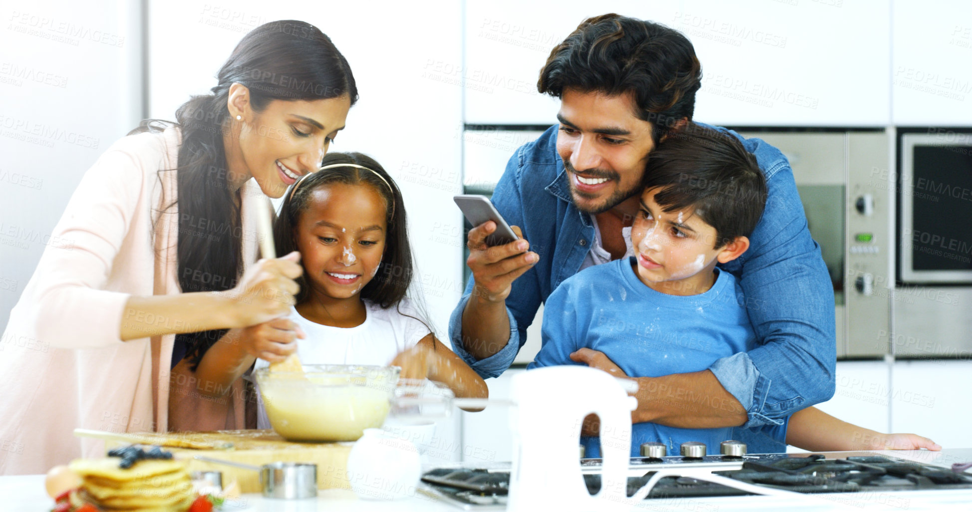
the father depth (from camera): 1.56 m
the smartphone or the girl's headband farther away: the girl's headband
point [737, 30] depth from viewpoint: 2.10 m
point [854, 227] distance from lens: 2.08 m
